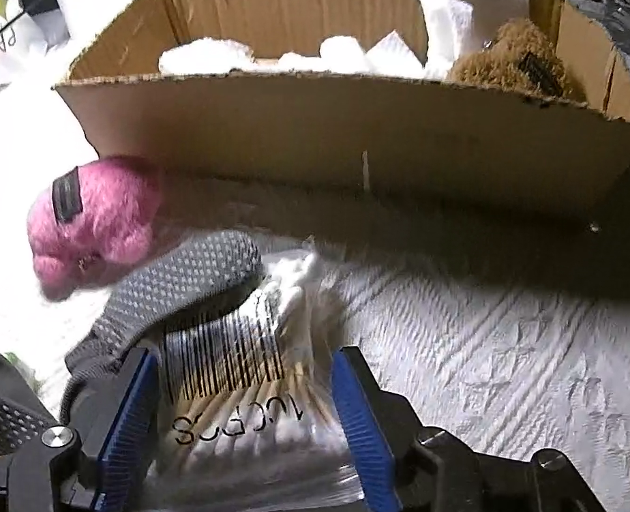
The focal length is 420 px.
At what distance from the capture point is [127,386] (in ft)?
0.297

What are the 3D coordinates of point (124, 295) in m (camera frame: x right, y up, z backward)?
(-0.063, -0.014, -0.130)

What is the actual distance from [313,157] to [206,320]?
87mm

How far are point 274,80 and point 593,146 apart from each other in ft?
0.397

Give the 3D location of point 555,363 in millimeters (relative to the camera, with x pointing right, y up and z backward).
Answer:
(92, -40, -137)

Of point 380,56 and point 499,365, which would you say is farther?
point 380,56

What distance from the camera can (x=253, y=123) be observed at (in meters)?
0.160

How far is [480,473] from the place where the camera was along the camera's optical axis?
70 mm

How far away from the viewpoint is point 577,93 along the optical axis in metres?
0.181

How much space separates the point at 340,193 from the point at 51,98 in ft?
0.854

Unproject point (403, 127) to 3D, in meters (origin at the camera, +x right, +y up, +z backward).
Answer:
(0.033, 0.046, -0.146)

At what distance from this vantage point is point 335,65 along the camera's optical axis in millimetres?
222

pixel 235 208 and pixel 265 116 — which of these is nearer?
pixel 265 116

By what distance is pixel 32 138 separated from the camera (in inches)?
9.67

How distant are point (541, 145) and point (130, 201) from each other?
0.166m

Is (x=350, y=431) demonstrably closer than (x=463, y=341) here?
Yes

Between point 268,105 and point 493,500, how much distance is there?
0.466 ft

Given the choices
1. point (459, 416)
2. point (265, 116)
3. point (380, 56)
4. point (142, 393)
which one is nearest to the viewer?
point (142, 393)

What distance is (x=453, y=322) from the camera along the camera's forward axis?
15.1 centimetres

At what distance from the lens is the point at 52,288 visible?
0.561 ft

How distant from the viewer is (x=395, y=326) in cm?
15.2

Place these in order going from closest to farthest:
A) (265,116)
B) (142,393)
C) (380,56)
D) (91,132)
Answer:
(142,393) < (265,116) < (91,132) < (380,56)

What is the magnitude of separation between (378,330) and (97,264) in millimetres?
129
